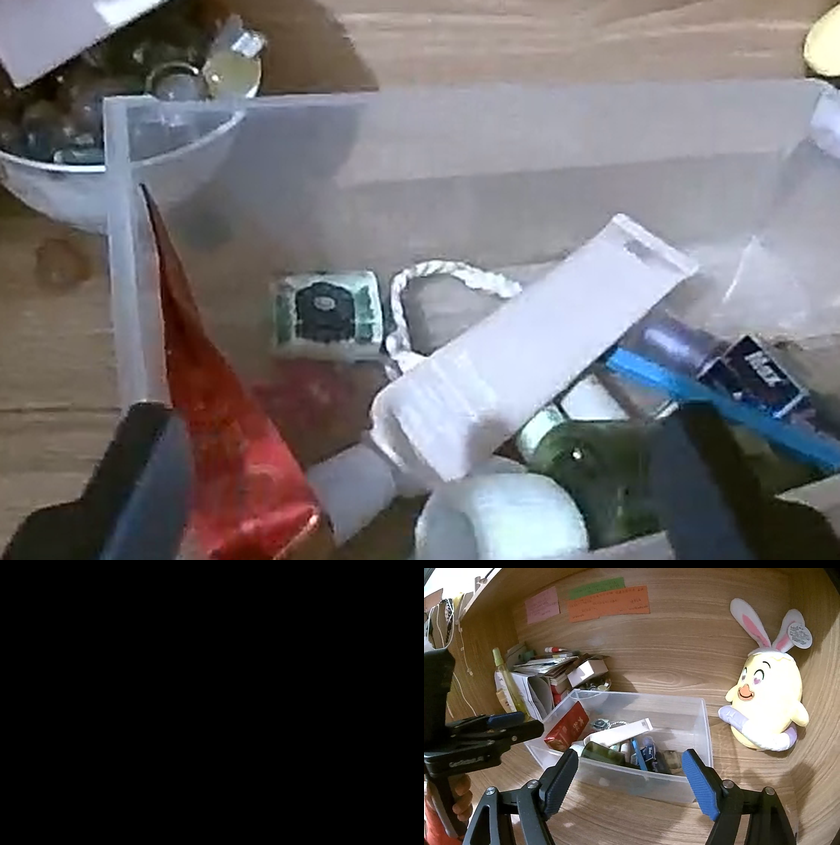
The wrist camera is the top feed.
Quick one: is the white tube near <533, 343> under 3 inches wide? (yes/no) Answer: yes
